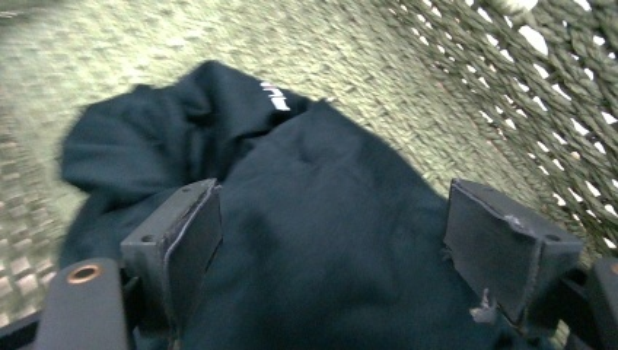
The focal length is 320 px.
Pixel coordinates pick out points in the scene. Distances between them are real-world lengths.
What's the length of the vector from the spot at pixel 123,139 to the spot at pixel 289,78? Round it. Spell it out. Eleven centimetres.
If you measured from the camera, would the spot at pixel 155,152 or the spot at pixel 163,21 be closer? The spot at pixel 155,152.
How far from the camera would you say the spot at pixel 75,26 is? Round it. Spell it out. Twenty-three centimetres.
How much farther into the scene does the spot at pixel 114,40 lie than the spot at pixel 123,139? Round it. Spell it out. Five centimetres.
